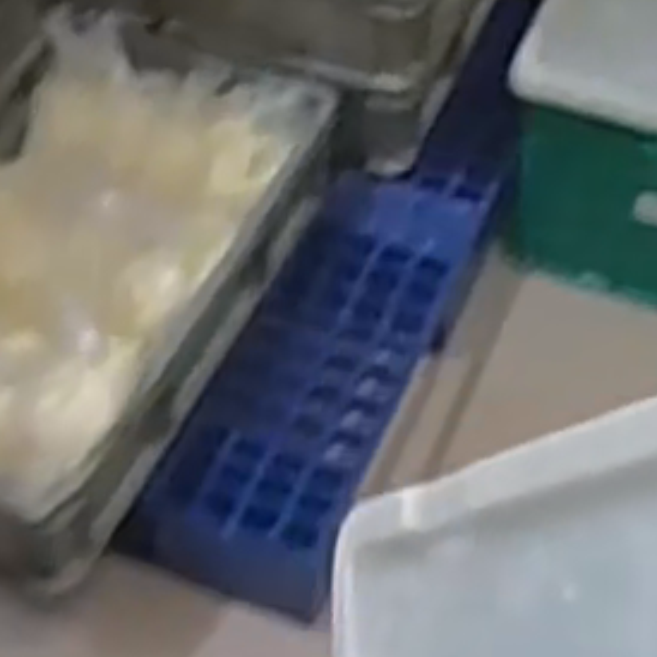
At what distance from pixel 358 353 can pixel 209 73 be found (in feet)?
1.255

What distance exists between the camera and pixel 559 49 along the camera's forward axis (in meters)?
1.797

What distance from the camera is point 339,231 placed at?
195.6 centimetres

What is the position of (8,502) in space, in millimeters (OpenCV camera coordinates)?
(-316, 172, 1485)

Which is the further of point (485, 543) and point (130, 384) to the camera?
point (130, 384)

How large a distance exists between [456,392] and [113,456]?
1.565ft

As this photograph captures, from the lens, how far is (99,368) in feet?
4.856

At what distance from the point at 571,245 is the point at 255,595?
24.03 inches

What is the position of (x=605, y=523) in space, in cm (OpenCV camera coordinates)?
(10.5, 7.4, 59.5)

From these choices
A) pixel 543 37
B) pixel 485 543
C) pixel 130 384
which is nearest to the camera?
pixel 485 543

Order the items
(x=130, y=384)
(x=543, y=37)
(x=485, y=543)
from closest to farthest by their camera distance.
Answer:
(x=485, y=543) < (x=130, y=384) < (x=543, y=37)

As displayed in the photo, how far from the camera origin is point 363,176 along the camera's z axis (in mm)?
1971

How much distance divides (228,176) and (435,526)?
1.078 m

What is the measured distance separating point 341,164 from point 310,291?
21.3 cm

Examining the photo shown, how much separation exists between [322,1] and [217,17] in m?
0.164

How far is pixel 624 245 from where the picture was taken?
193.3cm

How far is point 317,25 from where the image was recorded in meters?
1.804

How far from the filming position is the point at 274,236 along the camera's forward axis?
1.806m

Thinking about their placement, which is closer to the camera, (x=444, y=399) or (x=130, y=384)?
(x=130, y=384)

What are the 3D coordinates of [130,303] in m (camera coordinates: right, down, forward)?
(-0.207, -0.026, 1.572)

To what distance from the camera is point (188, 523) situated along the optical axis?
1628 mm

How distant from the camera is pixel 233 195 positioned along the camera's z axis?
1727 mm
